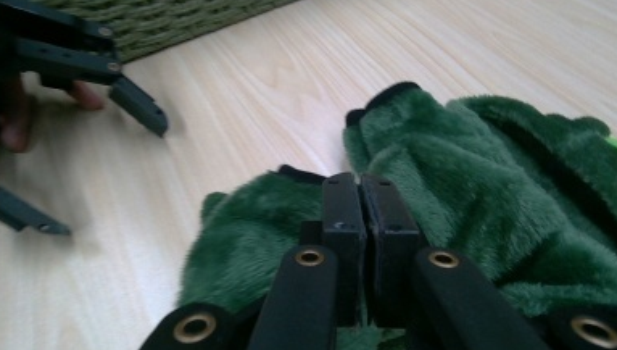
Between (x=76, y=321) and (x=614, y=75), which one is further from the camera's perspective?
(x=614, y=75)

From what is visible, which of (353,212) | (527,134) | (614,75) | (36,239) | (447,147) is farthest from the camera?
(614,75)

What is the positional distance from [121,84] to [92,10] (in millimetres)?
80

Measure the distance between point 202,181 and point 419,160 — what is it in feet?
0.439

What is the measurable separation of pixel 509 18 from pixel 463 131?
0.194 meters

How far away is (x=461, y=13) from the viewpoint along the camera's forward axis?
11.93 inches

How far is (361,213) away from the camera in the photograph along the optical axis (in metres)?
0.083

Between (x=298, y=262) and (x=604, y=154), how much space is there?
17.4 centimetres

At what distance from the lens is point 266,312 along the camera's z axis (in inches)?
2.19

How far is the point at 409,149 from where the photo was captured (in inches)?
6.58

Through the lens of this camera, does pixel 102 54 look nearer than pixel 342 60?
Yes

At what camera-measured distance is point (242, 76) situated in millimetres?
275

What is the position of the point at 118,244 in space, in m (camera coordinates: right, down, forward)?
(-0.109, 0.040, 0.203)

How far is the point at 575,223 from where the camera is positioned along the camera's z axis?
0.159 m

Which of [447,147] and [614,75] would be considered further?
[614,75]

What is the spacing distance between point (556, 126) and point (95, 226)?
10.40 inches

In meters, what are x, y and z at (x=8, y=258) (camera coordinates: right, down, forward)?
(-0.170, 0.048, 0.203)

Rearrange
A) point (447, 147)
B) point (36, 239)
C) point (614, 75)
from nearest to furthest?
1. point (447, 147)
2. point (36, 239)
3. point (614, 75)

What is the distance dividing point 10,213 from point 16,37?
0.315 feet

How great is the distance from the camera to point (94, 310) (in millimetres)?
183

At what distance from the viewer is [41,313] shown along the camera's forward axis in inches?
7.26

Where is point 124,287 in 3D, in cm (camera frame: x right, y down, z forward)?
(-9.7, 6.0, 18.8)

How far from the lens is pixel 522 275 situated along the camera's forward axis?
0.138m
